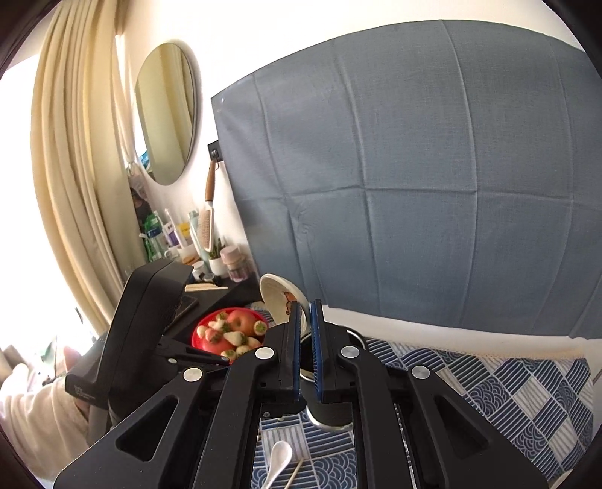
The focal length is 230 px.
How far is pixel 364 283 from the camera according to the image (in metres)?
0.503

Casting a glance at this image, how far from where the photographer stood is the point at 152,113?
0.709m

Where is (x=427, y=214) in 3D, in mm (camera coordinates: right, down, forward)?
(220, -61, 355)

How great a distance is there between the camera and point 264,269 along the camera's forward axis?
0.690 m

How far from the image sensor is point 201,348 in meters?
0.433

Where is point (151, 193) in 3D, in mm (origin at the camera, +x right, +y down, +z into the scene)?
(-738, -279, 953)

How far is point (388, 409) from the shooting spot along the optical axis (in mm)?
51

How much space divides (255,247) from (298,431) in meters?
0.498

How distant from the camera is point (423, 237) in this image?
14.80 inches

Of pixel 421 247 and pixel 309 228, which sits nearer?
pixel 421 247

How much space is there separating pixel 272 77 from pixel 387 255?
0.445 metres

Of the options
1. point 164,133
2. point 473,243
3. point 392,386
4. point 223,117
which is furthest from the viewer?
point 164,133

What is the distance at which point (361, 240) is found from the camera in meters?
0.456

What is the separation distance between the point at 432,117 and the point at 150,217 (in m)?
1.091

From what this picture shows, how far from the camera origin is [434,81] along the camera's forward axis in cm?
24.3

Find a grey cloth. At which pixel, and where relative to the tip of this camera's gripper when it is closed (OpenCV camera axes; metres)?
(433,169), offset (0.216, -0.167, 0.187)

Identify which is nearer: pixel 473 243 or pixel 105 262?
pixel 473 243

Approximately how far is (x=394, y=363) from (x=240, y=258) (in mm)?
514
